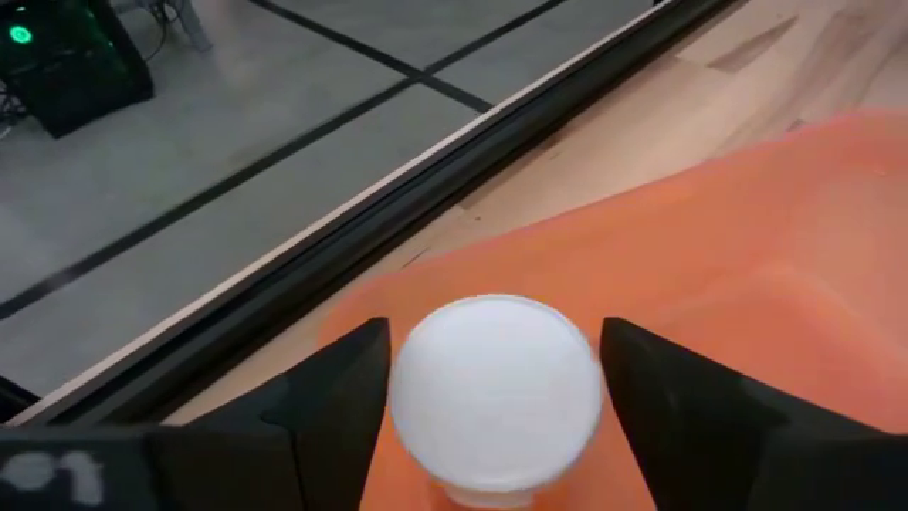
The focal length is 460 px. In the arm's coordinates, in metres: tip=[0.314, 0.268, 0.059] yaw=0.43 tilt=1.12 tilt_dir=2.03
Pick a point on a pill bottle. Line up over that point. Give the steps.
Pill bottle: at (494, 391)
Where the gripper would land: (500, 340)
Offset right in the image ≈ -0.002 m
Offset up in the image ≈ -0.017 m
Image right, in the arm's axes = (cos(yaw), sin(yaw)) = (cos(0.43), sin(0.43)) = (0.909, 0.417)
Image up, in the arm's axes = (-sin(yaw), cos(yaw)) = (-0.417, 0.909)
Move = offset right * image right + offset up * image up = -0.002 * (0.909, 0.417) + (-0.017) * (-0.417, 0.909) = (0.005, -0.016) m
New position = tip + move = (0.314, 0.268) + (0.005, -0.016) = (0.319, 0.252) m
Length of the move = sqrt(0.005^2 + (-0.016)^2) = 0.017 m
Lined up before the move (within 0.02 m)? 0.017 < 0.02, so yes
